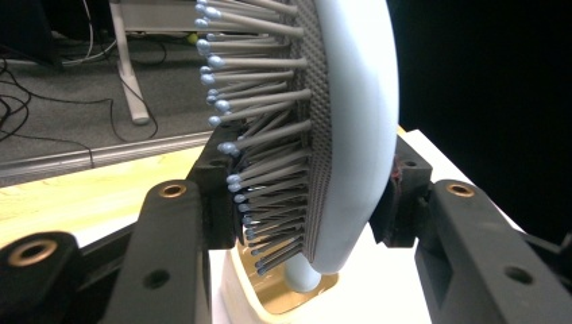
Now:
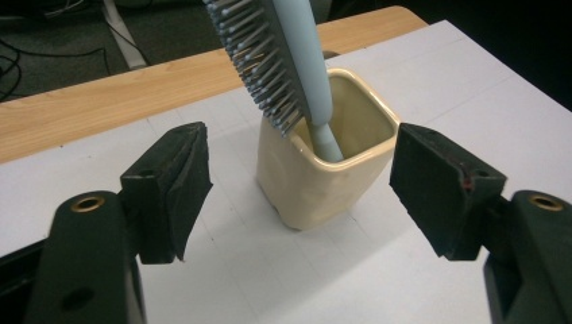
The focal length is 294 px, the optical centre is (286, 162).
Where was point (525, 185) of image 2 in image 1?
hidden
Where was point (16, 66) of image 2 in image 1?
[25, 108]
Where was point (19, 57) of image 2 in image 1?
[30, 99]
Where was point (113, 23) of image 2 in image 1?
[125, 76]
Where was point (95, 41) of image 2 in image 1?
[104, 90]
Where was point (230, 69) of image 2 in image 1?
hidden
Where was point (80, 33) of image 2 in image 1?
[92, 82]
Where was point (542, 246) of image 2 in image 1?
on the gripper
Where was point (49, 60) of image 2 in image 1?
[58, 104]
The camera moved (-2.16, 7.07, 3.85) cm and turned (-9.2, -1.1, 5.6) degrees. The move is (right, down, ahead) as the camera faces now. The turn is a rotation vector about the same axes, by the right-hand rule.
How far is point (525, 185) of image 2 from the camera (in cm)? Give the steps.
Match in image 1: hidden, so can't triangulate
Depth by eye: about 33.6 cm
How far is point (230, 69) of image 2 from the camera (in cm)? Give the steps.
Match in image 1: hidden, so can't triangulate
Depth by eye: about 39.3 cm
